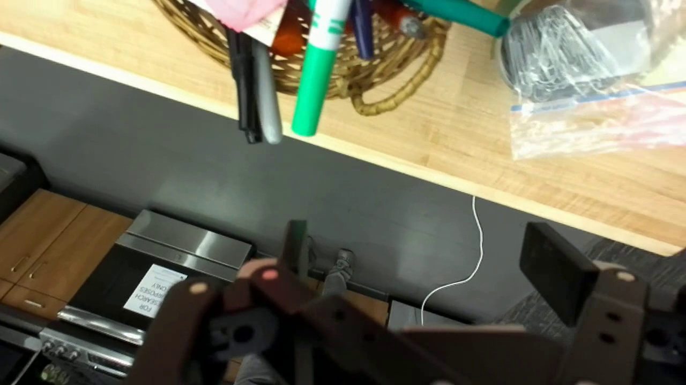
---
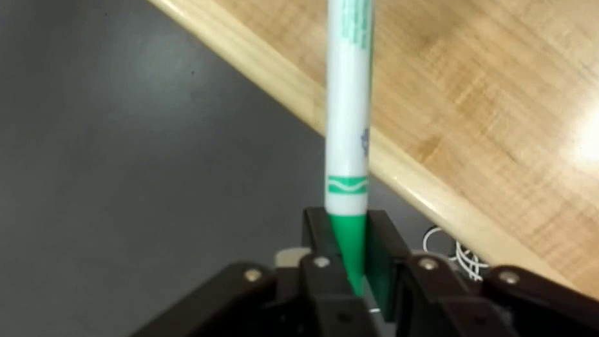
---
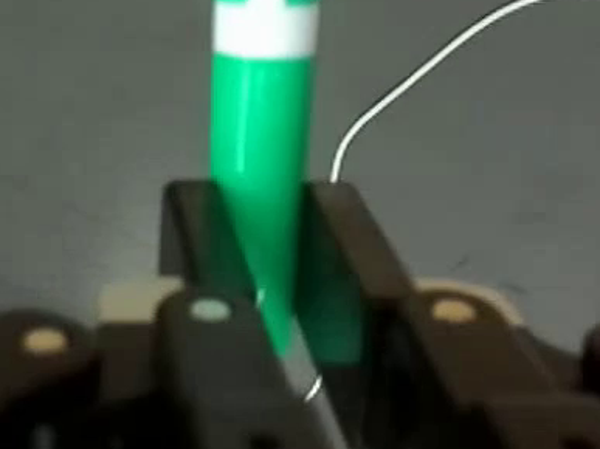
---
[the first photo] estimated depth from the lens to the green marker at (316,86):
0.18 m
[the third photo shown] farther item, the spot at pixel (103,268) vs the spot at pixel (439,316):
The spot at pixel (103,268)
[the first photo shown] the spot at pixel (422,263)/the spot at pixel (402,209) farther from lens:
The spot at pixel (422,263)
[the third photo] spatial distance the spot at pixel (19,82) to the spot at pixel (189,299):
1.60 m
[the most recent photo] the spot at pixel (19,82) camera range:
1.66 m
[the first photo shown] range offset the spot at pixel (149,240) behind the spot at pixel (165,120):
0.48 m
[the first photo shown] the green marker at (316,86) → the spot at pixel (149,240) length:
2.45 m
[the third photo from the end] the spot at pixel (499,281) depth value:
2.17 m
